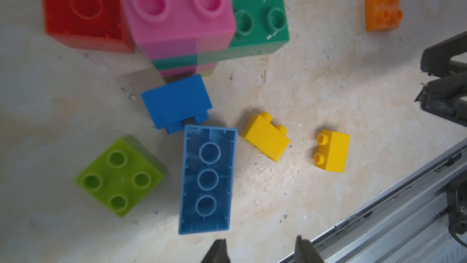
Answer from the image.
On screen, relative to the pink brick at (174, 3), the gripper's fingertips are lower.
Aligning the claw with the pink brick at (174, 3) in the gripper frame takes 1 inch to the left and 4 inches up.
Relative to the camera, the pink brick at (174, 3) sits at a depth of 2 inches.
